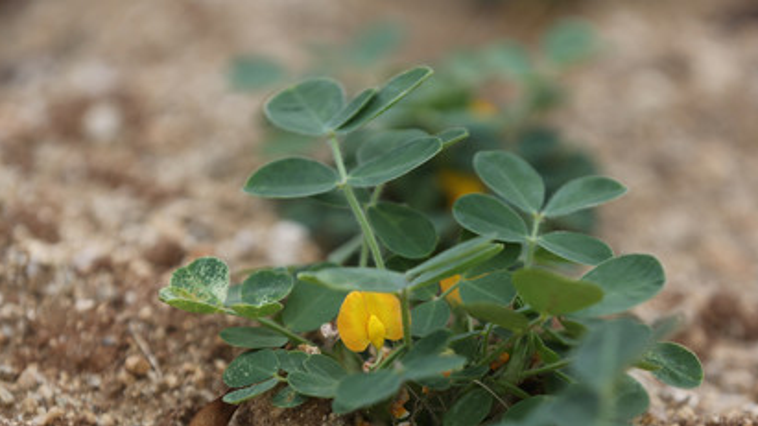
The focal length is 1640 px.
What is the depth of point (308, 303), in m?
0.395
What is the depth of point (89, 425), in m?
0.418
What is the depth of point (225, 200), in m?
0.536
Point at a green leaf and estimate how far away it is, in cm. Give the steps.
Location: (358, 279)
Opposite edges: (299, 275), (406, 283)
Size in the image = √((406 − 299)² + (283 − 275)²) = 107 px
Real size ≈ 2.3 cm
Distance = focal length × real size / size in the image = 1640 × 2.3 / 107 = 35.3 cm
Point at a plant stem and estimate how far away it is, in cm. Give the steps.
Location: (355, 203)
Opposite edges: (329, 137), (382, 268)
Size in the image = √((382 − 329)² + (268 − 137)²) = 141 px
Real size ≈ 3.3 cm
Distance = focal length × real size / size in the image = 1640 × 3.3 / 141 = 38.4 cm
